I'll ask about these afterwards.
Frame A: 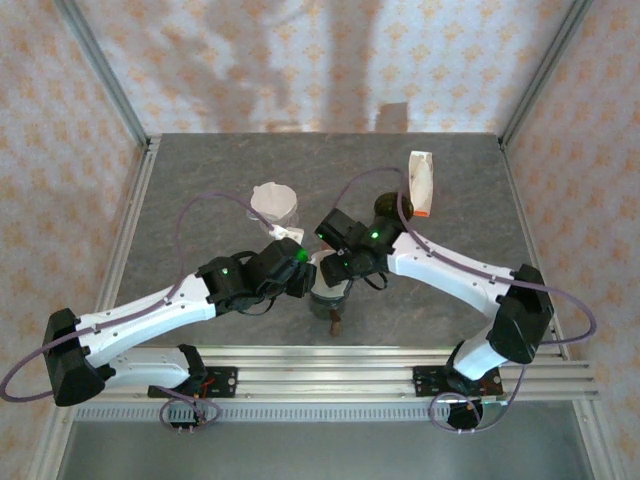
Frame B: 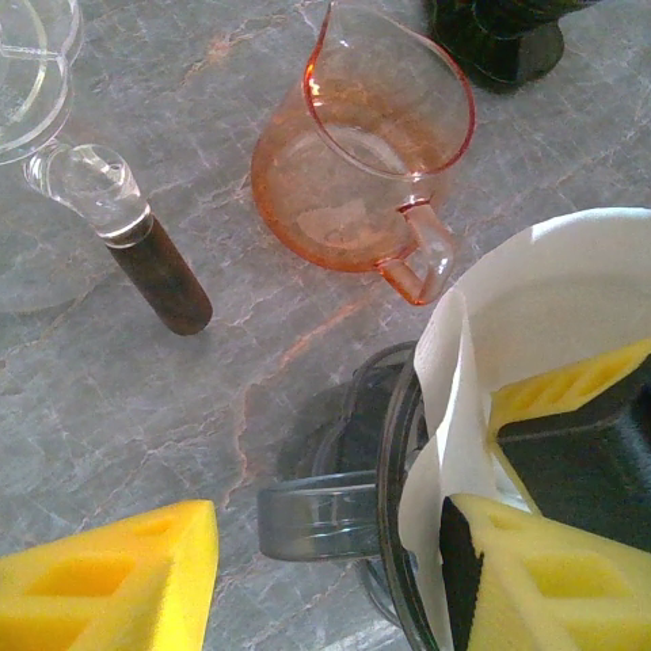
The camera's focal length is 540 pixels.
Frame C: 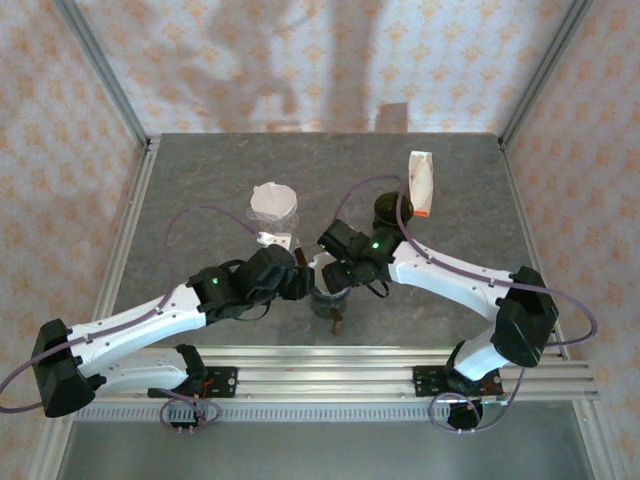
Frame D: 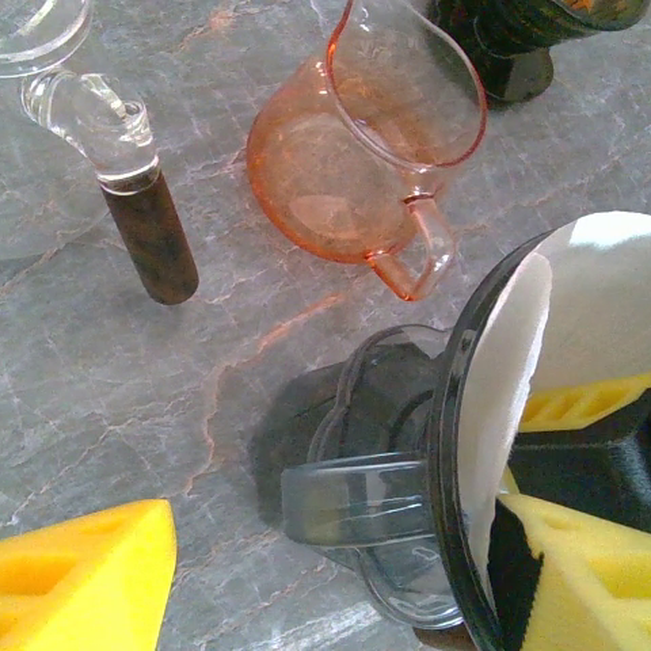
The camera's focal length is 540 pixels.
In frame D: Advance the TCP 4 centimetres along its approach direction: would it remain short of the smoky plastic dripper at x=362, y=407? yep
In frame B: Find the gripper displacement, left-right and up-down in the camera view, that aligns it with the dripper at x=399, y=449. Aiming the tool tip at the dripper at x=399, y=449 without moving forward requires 1.3 centimetres to the right and 0.7 centimetres up.
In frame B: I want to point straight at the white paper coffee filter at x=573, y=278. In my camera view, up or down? Going by the hand-eye camera, the hand must shift toward the white paper coffee filter at x=573, y=278 up.
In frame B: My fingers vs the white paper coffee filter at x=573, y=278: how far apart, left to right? The arm's lateral step to align the jaws with the white paper coffee filter at x=573, y=278 is 5.2 centimetres to the right.
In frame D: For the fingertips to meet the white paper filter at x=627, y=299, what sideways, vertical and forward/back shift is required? The end effector reaches the white paper filter at x=627, y=299 with its fingertips after moving 6.9 centimetres to the right, 2.4 centimetres up and 4.5 centimetres forward.
